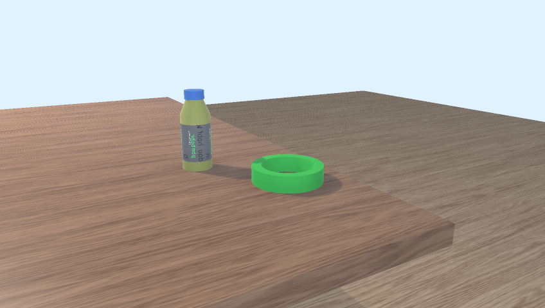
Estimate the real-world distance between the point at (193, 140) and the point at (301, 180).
181 mm
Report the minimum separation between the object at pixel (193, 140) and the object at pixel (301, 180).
78 mm
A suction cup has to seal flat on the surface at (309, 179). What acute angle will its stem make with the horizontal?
0°
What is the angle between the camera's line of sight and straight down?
74°
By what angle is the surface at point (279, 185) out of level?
90°
